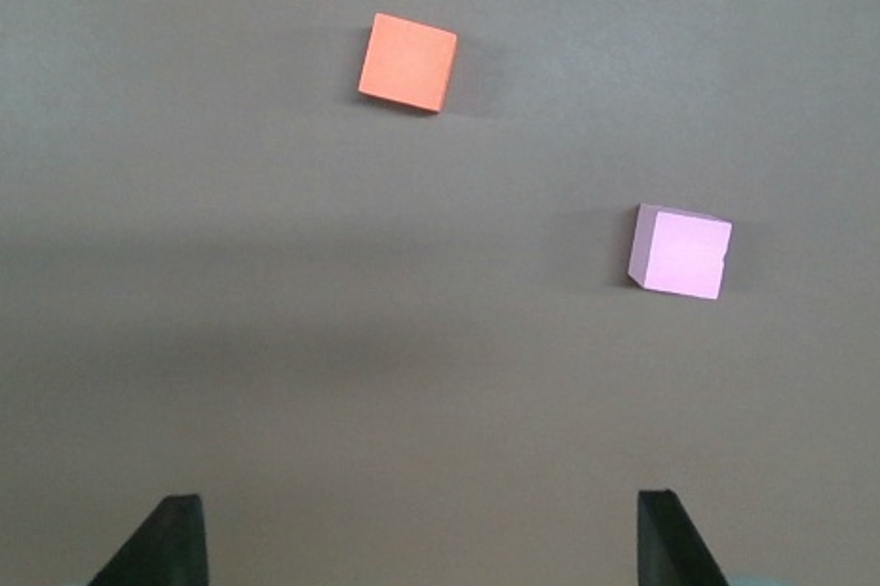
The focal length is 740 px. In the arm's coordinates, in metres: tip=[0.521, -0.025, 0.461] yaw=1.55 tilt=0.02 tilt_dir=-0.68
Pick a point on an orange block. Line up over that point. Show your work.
Orange block: pixel (411, 54)
Where the gripper would land: (460, 232)
Error right in the image ≈ -0.034 m
Error up in the image ≈ 0.141 m
Image right, in the arm's axes = (cos(yaw), sin(yaw)) = (cos(1.55), sin(1.55)) = (0.021, 1.000)
Image up, in the arm's axes = (-sin(yaw), cos(yaw)) = (-1.000, 0.021)
Move = error right × image right + error up × image up = -0.034 × (0.021, 1.000) + 0.141 × (-1.000, 0.021) = (-0.142, -0.031) m
Goal = tip + move = (0.521, -0.025) + (-0.142, -0.031) = (0.379, -0.056) m
Distance to move = √((-0.142)² + (-0.031)²) = 0.145 m
Lined up already (within 0.02 m)? 0.145 ≥ 0.02, so no
